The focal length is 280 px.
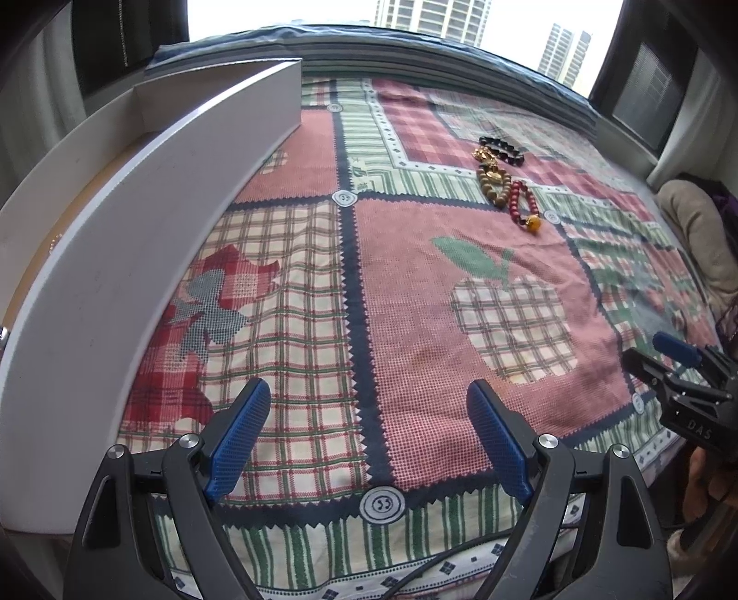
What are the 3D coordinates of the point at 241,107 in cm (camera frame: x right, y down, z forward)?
(-10.8, -17.0, 18.4)

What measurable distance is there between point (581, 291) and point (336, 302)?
0.772 ft

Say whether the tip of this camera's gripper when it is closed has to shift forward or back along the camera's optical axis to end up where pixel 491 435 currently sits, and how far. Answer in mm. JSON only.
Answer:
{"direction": "back", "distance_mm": 43}

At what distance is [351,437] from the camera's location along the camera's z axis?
0.460 feet

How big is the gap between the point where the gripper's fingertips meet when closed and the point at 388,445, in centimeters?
4.2

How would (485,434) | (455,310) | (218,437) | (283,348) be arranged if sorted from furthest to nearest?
(455,310)
(283,348)
(485,434)
(218,437)

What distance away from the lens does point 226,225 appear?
21.7cm

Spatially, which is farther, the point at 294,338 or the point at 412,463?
the point at 294,338

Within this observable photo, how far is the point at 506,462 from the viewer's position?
0.07 meters

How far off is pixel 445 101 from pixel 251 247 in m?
0.51

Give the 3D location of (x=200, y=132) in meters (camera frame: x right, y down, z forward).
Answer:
(-0.118, -0.123, 0.150)

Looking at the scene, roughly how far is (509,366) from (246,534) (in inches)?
7.53

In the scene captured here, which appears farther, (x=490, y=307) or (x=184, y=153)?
(x=490, y=307)

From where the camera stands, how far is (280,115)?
263 millimetres

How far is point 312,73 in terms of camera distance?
0.44 m

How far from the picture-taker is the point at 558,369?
0.17 meters

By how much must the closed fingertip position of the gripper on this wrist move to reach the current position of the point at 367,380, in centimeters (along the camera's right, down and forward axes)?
(0.1, 0.9, 3.3)

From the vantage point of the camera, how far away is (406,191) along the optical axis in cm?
26.4

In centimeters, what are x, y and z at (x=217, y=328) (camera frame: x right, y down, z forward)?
(-9.8, 1.5, 16.9)

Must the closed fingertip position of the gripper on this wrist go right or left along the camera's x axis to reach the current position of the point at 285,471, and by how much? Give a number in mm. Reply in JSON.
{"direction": "left", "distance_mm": 41}

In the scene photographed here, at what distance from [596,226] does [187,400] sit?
19.64 inches

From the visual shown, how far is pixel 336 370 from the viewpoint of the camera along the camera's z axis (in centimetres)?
16.4

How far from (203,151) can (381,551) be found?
0.919 ft

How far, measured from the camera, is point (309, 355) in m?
0.17

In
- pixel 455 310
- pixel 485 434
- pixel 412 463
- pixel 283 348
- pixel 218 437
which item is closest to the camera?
pixel 218 437

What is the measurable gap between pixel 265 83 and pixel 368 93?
11.03 inches

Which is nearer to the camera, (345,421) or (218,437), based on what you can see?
(218,437)
